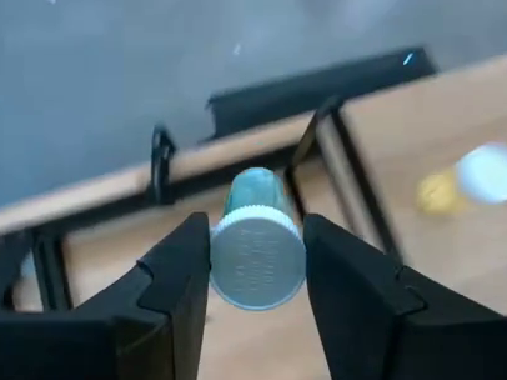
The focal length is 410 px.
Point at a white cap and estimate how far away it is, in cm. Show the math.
Position in the image: (257, 253)
Endpoints: (257, 205), (257, 310)
Apparent span = 310 - 205 = 105 px
Real span: about 2.7 cm
Distance from the camera = focal length * real span / apparent span = 410 * 2.7 / 105 = 10.5 cm
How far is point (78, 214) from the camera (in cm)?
38.1
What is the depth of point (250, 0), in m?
1.418
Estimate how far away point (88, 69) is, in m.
1.385
